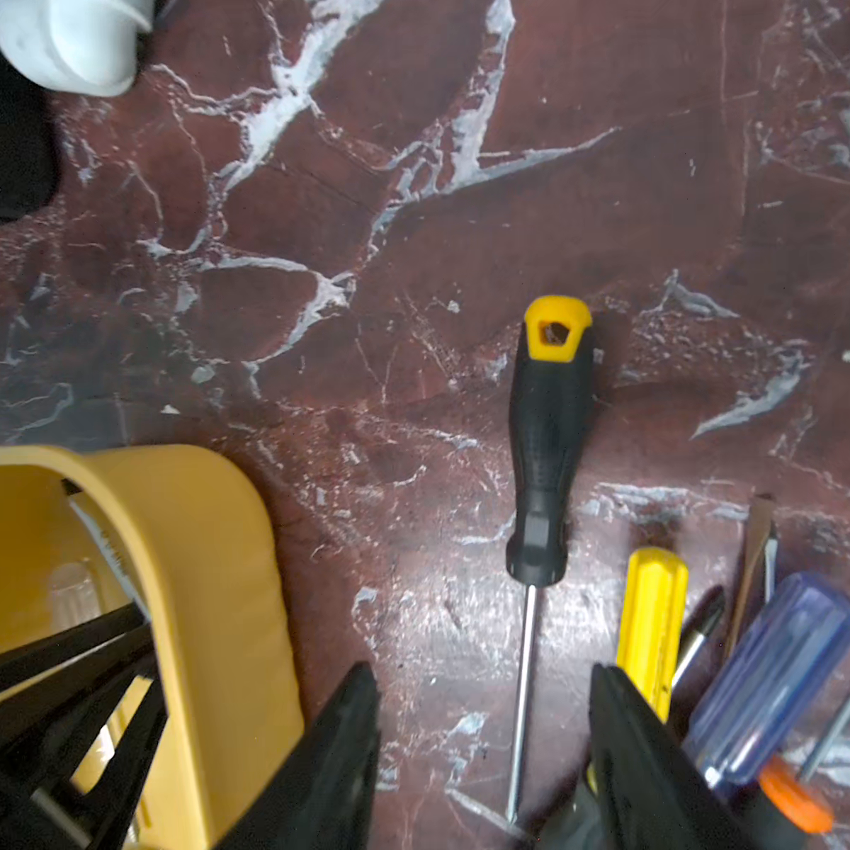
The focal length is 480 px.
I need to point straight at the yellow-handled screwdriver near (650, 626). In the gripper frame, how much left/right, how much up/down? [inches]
right 2.0 / down 1.2
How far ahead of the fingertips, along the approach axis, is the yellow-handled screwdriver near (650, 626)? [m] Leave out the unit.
0.042
